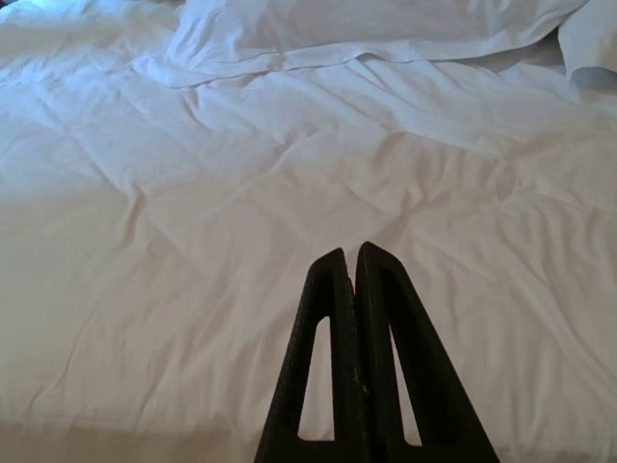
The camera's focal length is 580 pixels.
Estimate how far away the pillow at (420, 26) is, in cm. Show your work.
Actual span ≈ 62.2 cm
Edge pixels: (179, 26), (555, 26)
Span in pixels = 555 - 179 = 376 px
Distance = focal length × actual span / span in pixels = 580 × 62.2 / 376 = 95.9 cm
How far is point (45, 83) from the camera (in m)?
0.919
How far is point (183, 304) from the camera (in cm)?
55.8
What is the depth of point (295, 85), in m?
0.903
